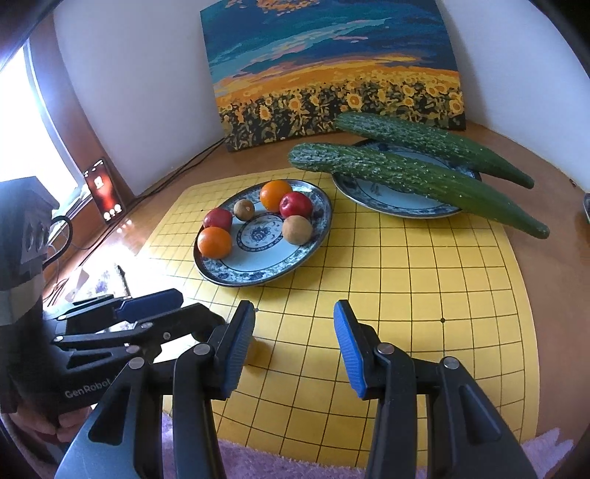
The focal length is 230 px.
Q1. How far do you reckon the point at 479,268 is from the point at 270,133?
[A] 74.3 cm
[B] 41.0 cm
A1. B

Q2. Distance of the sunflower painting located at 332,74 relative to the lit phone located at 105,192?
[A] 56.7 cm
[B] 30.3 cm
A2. A

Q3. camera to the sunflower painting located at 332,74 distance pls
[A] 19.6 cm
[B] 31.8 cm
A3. B

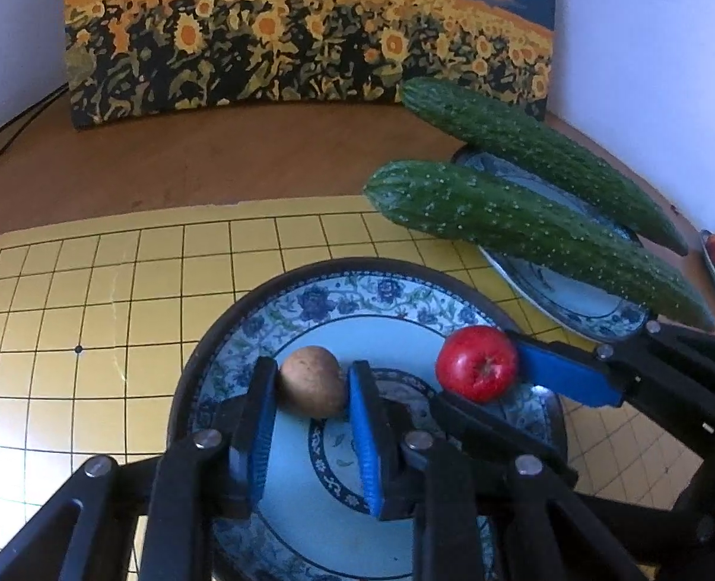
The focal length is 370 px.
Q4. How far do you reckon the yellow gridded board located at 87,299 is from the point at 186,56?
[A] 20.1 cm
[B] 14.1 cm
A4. A

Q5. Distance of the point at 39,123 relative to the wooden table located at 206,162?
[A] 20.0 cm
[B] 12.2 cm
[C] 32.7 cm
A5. A

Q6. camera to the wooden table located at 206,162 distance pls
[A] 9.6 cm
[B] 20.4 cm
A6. B

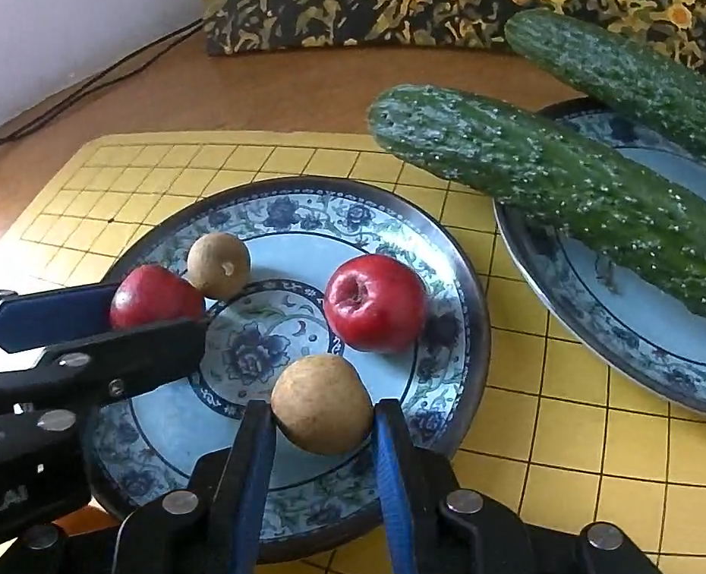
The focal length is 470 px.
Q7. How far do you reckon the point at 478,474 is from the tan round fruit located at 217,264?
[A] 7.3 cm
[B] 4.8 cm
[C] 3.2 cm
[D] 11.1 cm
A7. D

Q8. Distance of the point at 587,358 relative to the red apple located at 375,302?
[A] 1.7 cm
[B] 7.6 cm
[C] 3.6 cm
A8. B

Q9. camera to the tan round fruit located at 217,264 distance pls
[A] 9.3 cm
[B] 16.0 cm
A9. B

